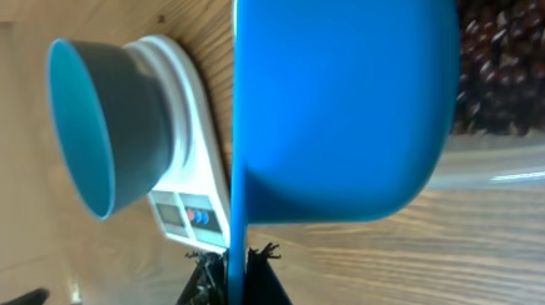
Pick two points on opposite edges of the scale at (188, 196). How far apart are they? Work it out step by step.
Real span: about 21.6 cm
Edge pixels: (163, 37), (197, 248)
Span in the image = sqrt((197 - 163)^2 + (248 - 37)^2) = 214 px
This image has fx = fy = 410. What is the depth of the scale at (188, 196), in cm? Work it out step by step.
Distance from the camera = focal length * real span / span in the image = 410 * 21.6 / 214 = 41.4 cm
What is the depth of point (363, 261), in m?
0.268
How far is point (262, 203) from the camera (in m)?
0.093
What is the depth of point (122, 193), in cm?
32.8
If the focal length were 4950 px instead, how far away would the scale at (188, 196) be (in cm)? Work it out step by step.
Distance from the camera = focal length * real span / span in the image = 4950 * 21.6 / 214 = 499.6 cm
